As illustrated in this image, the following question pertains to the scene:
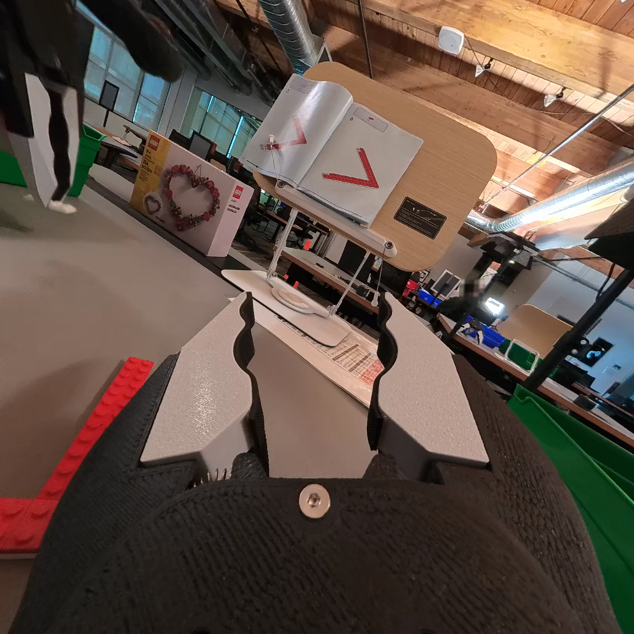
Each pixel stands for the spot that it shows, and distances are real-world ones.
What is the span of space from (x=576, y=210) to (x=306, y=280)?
14.712 ft

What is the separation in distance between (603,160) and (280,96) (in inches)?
192.44

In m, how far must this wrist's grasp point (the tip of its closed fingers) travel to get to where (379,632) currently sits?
0.130

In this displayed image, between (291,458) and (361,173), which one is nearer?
(291,458)

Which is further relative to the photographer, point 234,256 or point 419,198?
point 234,256

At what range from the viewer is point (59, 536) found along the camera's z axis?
0.049 metres

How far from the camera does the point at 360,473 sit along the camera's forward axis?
0.683 ft

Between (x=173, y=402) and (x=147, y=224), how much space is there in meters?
0.500

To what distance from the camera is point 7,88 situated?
18.1 centimetres

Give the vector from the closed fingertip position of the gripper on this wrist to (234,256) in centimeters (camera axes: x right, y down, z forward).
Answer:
(-17.5, -11.5, 41.2)

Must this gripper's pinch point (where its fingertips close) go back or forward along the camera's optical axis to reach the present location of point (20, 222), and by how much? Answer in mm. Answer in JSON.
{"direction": "forward", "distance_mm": 121}

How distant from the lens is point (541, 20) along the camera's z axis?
2350 mm

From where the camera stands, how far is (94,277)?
256mm

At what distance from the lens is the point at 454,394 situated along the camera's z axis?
0.250 ft

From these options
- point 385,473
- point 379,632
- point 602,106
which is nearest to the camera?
point 379,632

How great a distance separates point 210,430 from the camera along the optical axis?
67 millimetres

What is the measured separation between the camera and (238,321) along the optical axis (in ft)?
0.353

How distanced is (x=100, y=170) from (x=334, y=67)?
578 millimetres

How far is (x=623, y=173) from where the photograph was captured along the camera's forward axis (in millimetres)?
2522

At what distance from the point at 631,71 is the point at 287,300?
3829 millimetres

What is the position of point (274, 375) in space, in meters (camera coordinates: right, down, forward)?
(-0.042, 0.058, 0.265)

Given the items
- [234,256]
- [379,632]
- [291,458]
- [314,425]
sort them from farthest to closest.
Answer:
[234,256]
[314,425]
[291,458]
[379,632]

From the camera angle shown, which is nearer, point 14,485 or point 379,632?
point 379,632

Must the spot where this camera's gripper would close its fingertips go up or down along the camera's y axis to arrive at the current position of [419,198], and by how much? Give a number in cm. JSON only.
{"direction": "up", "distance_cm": 16.4}

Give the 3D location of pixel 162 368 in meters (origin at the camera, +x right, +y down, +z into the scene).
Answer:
(-0.050, 0.017, 0.086)

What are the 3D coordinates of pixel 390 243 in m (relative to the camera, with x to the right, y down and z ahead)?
(0.107, -0.108, 0.390)

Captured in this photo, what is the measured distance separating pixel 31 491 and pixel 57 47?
303 mm
